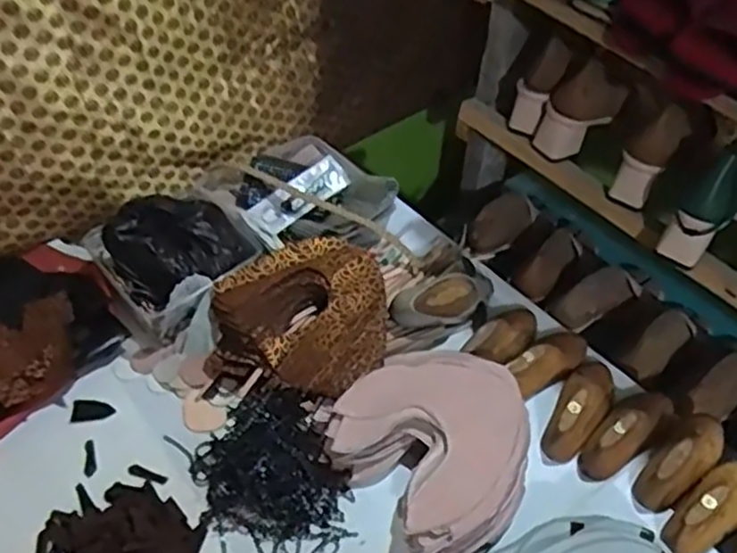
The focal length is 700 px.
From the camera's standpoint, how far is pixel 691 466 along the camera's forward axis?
2.319 ft

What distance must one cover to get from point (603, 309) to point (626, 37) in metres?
0.407

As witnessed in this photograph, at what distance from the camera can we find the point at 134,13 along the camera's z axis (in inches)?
30.38

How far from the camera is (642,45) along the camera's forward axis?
714mm

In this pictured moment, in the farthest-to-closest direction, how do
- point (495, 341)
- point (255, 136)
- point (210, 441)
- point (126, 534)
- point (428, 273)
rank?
point (255, 136) → point (428, 273) → point (495, 341) → point (210, 441) → point (126, 534)

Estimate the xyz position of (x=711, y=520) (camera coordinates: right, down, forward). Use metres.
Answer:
(0.319, 0.227, 0.653)

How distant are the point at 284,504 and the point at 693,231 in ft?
1.678

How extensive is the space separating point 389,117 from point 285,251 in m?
0.514

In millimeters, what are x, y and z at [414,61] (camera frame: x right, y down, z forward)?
(77, -362, 1180)

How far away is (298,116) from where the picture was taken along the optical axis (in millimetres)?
1030

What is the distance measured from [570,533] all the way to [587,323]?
1.287ft

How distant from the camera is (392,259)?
892 millimetres

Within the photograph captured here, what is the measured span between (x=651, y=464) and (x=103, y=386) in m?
0.587

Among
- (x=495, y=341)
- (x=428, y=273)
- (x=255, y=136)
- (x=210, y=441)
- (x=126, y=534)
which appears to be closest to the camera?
(x=126, y=534)

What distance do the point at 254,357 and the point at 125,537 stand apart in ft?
0.704

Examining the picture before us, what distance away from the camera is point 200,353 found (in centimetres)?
77.3

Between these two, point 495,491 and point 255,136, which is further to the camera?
point 255,136

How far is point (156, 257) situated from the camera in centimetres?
78.3

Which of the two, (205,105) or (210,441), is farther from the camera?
(205,105)

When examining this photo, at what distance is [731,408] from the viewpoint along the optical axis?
0.891m

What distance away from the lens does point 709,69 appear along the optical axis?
0.633 m

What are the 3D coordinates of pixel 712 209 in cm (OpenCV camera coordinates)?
(36.1, -7.1, 73.7)
